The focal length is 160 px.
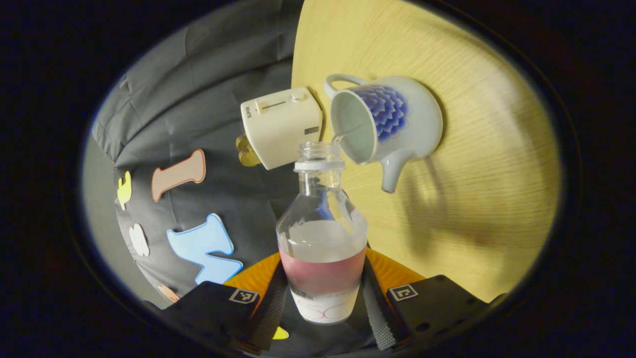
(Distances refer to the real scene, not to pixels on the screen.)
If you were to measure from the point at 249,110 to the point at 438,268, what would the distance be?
1.525 ft

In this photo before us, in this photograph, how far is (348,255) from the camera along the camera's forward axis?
8.6 cm

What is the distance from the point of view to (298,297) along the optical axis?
95mm

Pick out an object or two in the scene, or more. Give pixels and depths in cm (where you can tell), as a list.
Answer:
- white teapot (398, 120): 8.8 cm
- clear water bottle (322, 234)

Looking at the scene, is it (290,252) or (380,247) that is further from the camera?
(380,247)

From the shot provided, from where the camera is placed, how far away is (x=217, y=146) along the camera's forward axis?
458 millimetres

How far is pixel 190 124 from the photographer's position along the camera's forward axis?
0.333 metres

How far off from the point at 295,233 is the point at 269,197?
43.7 centimetres

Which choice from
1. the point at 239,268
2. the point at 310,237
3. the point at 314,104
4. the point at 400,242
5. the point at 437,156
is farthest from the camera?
the point at 239,268

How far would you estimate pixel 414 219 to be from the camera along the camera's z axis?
0.618 feet

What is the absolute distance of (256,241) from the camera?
0.458 meters

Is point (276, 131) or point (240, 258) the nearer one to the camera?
point (276, 131)

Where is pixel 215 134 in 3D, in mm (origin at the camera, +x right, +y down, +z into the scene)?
(-329, -164, 419)

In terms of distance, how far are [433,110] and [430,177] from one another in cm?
8.9

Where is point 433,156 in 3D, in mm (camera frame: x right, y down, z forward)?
(116, -26, 129)

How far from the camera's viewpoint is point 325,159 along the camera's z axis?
99mm

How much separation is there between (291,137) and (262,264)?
0.288 meters

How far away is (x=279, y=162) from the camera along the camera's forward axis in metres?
0.442
